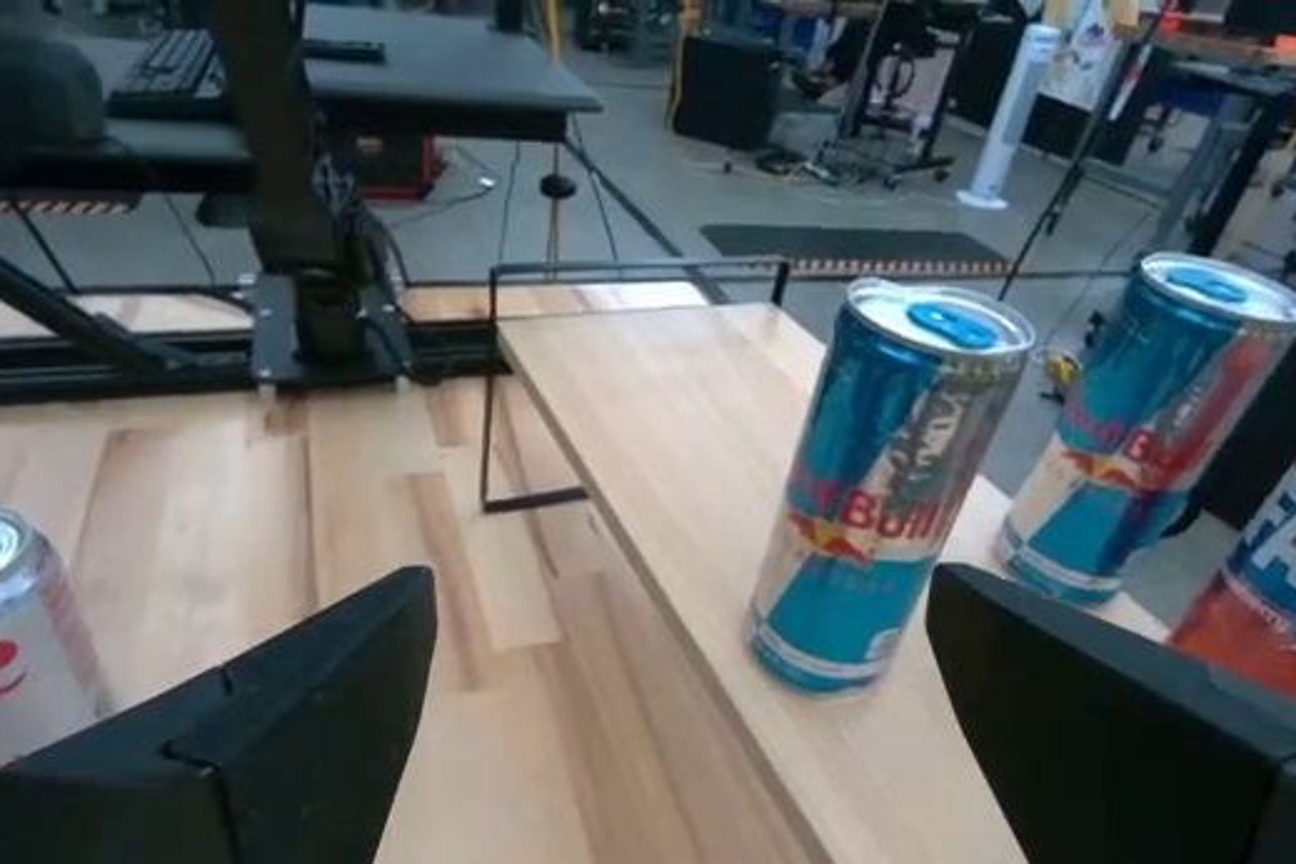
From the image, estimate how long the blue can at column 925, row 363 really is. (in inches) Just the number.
5.5
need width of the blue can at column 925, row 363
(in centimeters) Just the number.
4.9
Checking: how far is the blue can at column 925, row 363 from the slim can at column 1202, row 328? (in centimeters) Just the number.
12.8
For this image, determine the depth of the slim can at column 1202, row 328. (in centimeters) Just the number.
26.7
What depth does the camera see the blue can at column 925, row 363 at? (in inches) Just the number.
8.4
